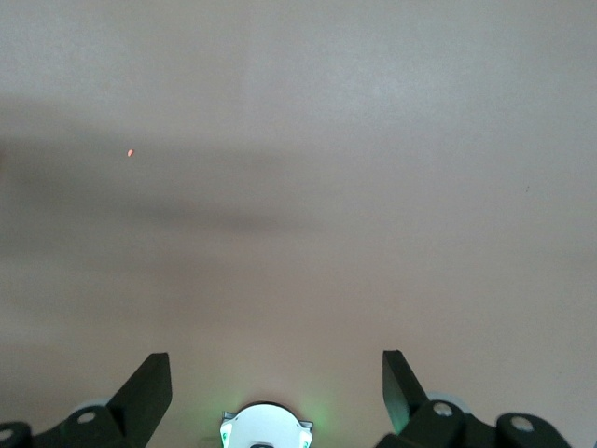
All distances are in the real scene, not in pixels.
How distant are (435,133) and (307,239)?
10.46 inches

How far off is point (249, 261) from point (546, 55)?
1.828 feet

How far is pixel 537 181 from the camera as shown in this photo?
1.893ft

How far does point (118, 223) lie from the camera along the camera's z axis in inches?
24.55

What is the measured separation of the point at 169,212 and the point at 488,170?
53.0 cm

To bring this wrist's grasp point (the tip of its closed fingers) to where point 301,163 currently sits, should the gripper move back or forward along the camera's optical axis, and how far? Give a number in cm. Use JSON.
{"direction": "forward", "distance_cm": 41.8}

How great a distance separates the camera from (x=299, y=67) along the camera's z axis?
1.763ft

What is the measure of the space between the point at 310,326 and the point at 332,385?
142 mm

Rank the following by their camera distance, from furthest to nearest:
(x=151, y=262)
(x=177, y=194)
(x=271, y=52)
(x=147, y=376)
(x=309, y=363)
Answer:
(x=309, y=363) > (x=151, y=262) > (x=177, y=194) > (x=271, y=52) > (x=147, y=376)

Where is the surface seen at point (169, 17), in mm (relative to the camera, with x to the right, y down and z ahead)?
(-192, -304, 523)

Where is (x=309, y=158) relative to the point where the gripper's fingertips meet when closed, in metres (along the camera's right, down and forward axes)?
(0.024, -0.167, 0.415)

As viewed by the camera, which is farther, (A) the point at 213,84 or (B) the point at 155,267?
(B) the point at 155,267

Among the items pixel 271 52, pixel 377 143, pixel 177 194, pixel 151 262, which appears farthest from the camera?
pixel 151 262

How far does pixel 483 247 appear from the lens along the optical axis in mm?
614

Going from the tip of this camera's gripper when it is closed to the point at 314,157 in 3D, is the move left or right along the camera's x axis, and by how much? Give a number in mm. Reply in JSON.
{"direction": "right", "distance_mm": 33}

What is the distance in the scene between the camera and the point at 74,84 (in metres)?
0.56

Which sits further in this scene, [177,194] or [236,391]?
[236,391]

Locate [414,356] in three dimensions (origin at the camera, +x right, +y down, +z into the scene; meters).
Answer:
(0.217, 0.249, 0.685)

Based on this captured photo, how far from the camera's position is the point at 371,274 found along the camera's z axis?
636 mm

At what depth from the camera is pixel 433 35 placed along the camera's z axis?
0.52 m

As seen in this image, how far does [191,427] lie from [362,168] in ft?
2.11

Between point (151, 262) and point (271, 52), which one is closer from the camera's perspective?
point (271, 52)

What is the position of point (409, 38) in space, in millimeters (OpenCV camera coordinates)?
(158, -271, 520)

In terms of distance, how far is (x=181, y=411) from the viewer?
2.446 ft

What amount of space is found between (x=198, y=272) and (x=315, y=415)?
0.39 m

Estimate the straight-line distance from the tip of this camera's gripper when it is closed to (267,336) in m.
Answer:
0.54

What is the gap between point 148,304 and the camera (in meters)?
0.67
